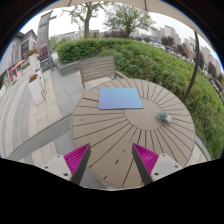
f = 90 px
Relative to the camera, the green hedge at <150, 60> is deeper than the light blue mouse mat at <121, 97> by 45.3 inches.
Measured from the camera, the small grey mouse at <164, 118> is 16.2 inches away.
The round slatted wooden table at <110, 135> is at a depth of 15.2 inches.
Depth comparison of point <79, 130> and the wooden chair at <97, 70>: the farther is the wooden chair at <97, 70>.
